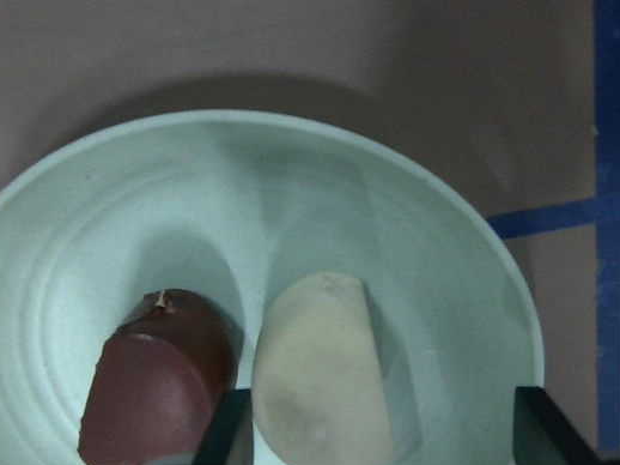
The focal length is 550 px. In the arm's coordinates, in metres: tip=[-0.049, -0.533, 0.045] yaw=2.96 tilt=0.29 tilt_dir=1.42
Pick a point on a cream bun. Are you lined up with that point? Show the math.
Cream bun: at (317, 392)
Going straight down, the gripper lands at: (378, 387)
Gap right in the picture ≈ -0.019 m
Gap up in the picture ≈ 0.003 m
Picture right, in the arm's axes = (cos(yaw), sin(yaw)) = (cos(2.96), sin(2.96)) = (-0.984, 0.181)
Picture up, in the arm's axes = (-sin(yaw), cos(yaw)) = (-0.181, -0.984)
Move = gap right · picture right + gap up · picture up = -0.019 · (-0.984, 0.181) + 0.003 · (-0.181, -0.984) = (0.018, -0.006) m
Goal = tip + move = (-0.049, -0.533) + (0.018, -0.006) = (-0.031, -0.539) m
Length of the move = √(0.018² + (-0.006)²) = 0.019 m
Lined up (within 0.02 m)? 0.019 < 0.02, so yes
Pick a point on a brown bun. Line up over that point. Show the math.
Brown bun: at (157, 404)
Going straight down, the gripper lands at: (378, 387)
Gap right in the picture ≈ -0.067 m
Gap up in the picture ≈ -0.001 m
Picture right, in the arm's axes = (cos(yaw), sin(yaw)) = (cos(2.96), sin(2.96)) = (-0.984, 0.181)
Picture up, in the arm's axes = (-sin(yaw), cos(yaw)) = (-0.181, -0.984)
Move = gap right · picture right + gap up · picture up = -0.067 · (-0.984, 0.181) + (-0.001) · (-0.181, -0.984) = (0.066, -0.011) m
Goal = tip + move = (-0.049, -0.533) + (0.066, -0.011) = (0.017, -0.544) m
Length of the move = √(0.066² + (-0.011)²) = 0.067 m
Lined up before moving (within 0.02 m)? 0.067 ≥ 0.02, so no
